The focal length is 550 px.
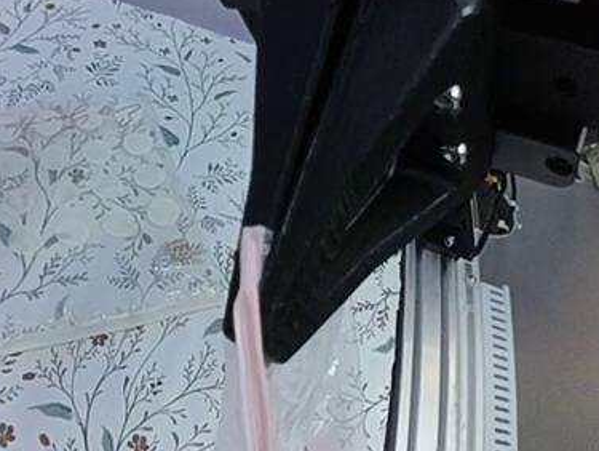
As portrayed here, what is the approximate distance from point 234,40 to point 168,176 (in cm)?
26.0

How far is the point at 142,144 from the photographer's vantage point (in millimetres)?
519

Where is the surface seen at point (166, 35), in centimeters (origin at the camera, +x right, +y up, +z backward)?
(-16.3, 23.6, -63.7)

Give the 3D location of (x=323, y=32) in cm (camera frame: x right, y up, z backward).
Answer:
(0.5, 3.7, -10.0)

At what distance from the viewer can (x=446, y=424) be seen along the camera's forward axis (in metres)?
0.442

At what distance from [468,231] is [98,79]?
0.441m

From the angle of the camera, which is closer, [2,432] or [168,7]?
[2,432]

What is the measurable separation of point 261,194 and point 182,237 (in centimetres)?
38.1

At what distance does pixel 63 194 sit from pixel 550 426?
51.0cm

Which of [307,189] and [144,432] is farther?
[144,432]

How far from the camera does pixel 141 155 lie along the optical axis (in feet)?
1.670

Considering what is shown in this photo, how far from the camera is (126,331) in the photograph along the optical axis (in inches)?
15.74

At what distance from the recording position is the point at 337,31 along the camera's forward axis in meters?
0.101

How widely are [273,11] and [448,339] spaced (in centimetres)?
44.5

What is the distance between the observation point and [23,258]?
40.4 centimetres

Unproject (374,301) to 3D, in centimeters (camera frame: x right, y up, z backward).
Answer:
(7.0, -7.0, -49.8)

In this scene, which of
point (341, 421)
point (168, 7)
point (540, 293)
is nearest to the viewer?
point (341, 421)

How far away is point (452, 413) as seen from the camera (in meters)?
0.450

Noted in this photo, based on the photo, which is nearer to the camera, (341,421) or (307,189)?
(307,189)

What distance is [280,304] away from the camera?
3.90 inches

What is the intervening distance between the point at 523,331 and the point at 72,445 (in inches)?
17.38

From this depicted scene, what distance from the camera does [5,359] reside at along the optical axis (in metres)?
0.351

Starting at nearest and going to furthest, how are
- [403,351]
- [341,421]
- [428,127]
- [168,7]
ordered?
1. [428,127]
2. [341,421]
3. [403,351]
4. [168,7]
